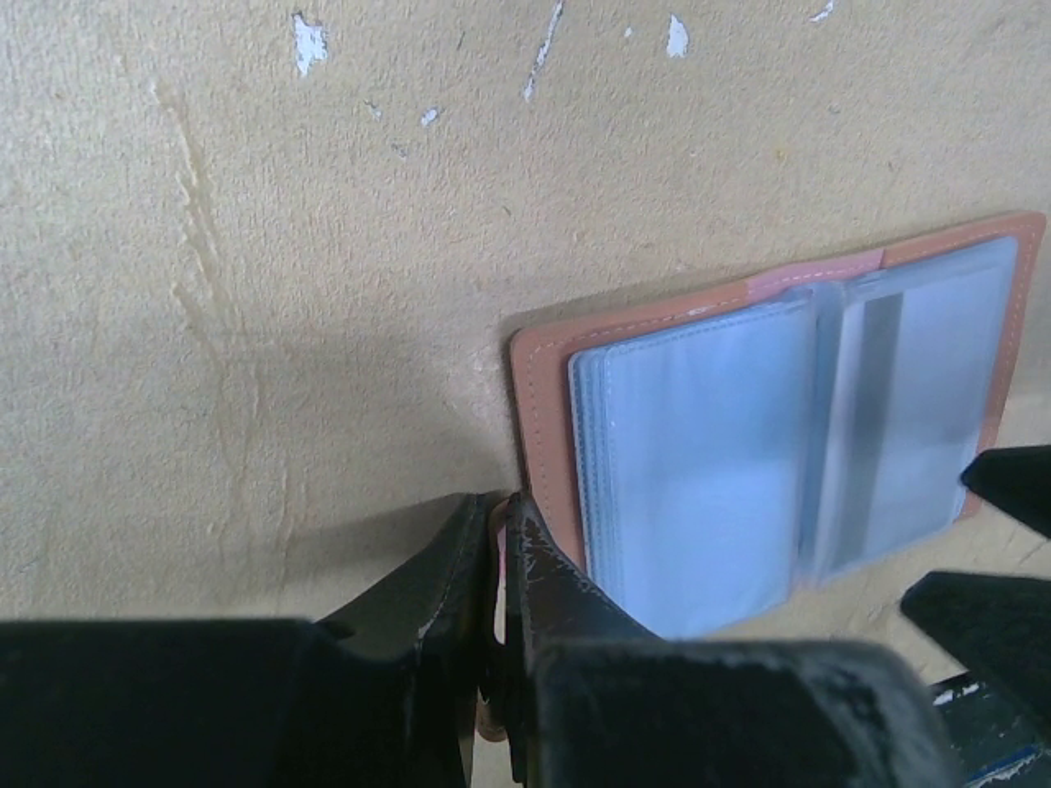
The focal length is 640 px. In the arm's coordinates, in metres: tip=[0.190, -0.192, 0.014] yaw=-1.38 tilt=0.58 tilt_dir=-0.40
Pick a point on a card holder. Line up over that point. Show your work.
Card holder: pixel (767, 447)
Going straight down, the gripper lands at: (492, 498)
Gap right in the picture ~ 0.073 m
Gap up in the picture ~ 0.006 m
Picture right, in the arm's axes = (cos(yaw), sin(yaw)) = (cos(-1.38), sin(-1.38)) = (0.190, -0.982)
Picture up, in the arm's axes = (-sin(yaw), cos(yaw)) = (0.982, 0.190)
Move = gap right * picture right + gap up * picture up = 0.073 * (0.190, -0.982) + 0.006 * (0.982, 0.190) = (0.020, -0.071) m
Goal = tip + move = (0.190, -0.192) + (0.020, -0.071) = (0.210, -0.263) m
Distance to move = sqrt(0.020**2 + (-0.071)**2) = 0.074 m
Already lined up (within 0.02 m)? 0.074 >= 0.02, so no
